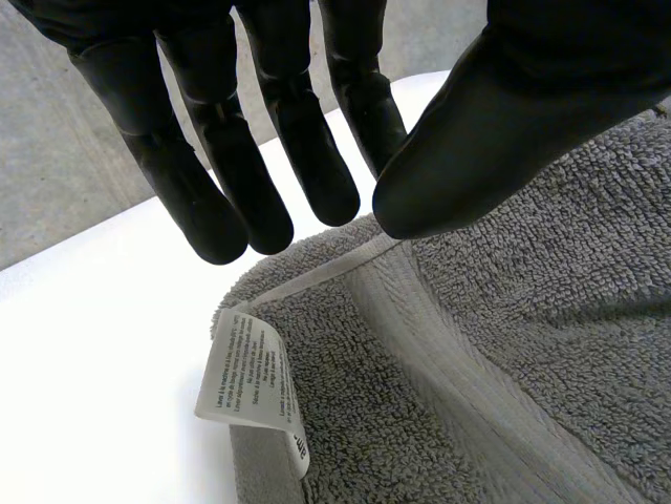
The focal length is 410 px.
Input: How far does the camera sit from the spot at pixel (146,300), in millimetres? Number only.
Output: 405
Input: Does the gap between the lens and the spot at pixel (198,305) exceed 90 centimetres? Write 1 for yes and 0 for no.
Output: 0
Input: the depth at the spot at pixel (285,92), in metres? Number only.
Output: 0.147
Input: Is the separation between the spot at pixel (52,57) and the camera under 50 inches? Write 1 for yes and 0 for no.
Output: 1
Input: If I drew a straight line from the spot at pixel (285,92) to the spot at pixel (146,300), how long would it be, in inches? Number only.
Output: 12.8
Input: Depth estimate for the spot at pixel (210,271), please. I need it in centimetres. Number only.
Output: 42.3
